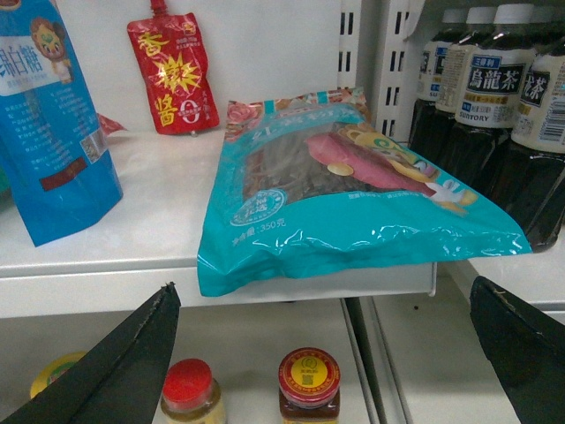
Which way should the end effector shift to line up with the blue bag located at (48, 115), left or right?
Should be left.
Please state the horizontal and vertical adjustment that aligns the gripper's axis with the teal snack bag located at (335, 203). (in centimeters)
You'd move 2.2 centimeters to the right and 3.9 centimeters down.
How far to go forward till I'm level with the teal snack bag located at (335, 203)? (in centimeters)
13.1 centimeters in the pointing direction.
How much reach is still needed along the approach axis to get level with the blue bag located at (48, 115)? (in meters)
0.186 meters ahead.
